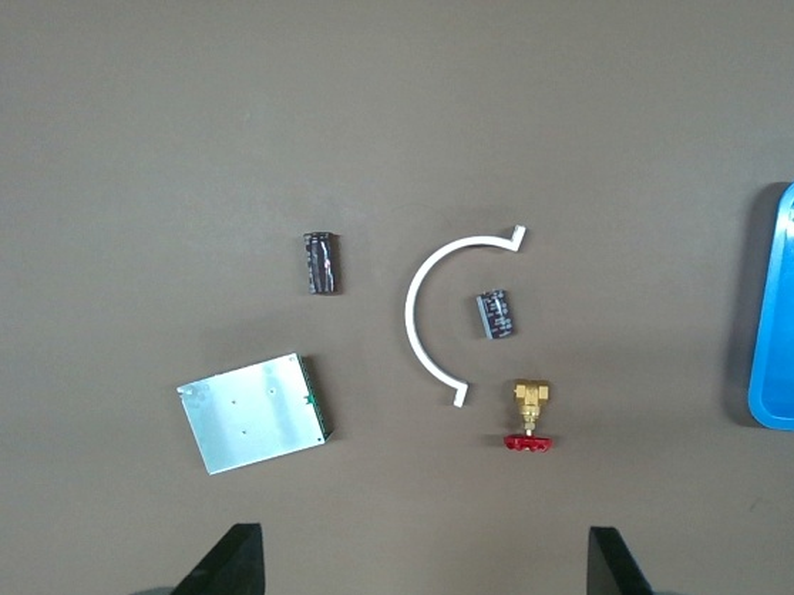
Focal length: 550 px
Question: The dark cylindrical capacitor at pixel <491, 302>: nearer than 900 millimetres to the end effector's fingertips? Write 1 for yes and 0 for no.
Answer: 1

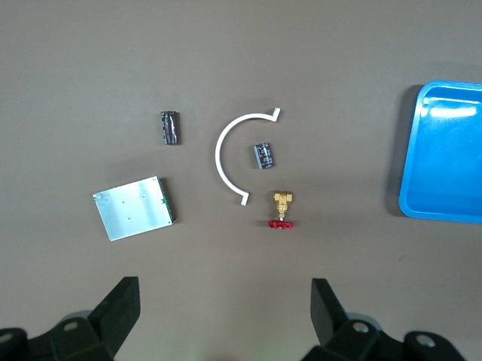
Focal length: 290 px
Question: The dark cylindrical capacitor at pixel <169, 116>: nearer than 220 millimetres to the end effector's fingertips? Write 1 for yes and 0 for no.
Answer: 0

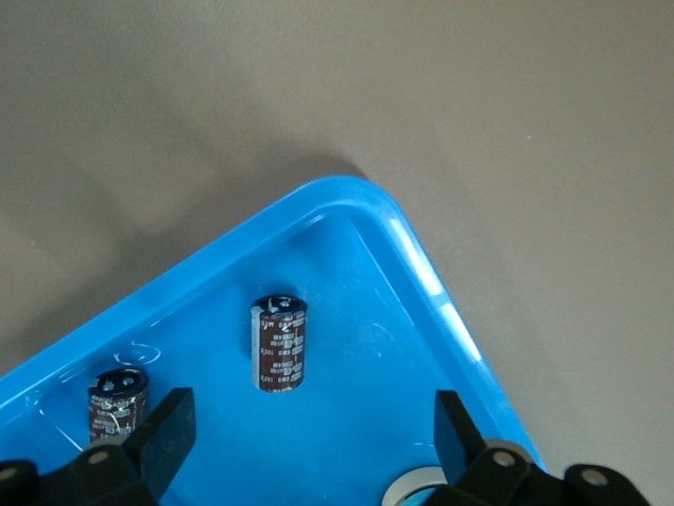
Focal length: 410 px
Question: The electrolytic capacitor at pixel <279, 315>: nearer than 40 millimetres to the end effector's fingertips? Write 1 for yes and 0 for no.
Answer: 0

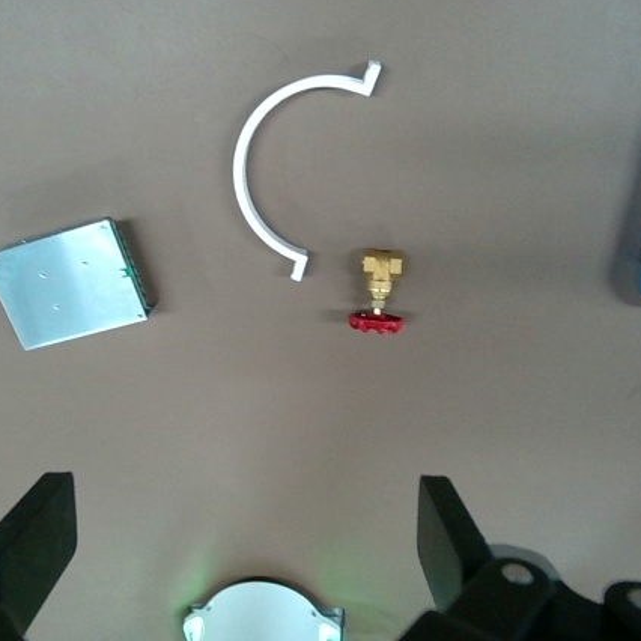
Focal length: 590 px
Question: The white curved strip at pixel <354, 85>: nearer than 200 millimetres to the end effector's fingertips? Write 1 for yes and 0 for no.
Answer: 0

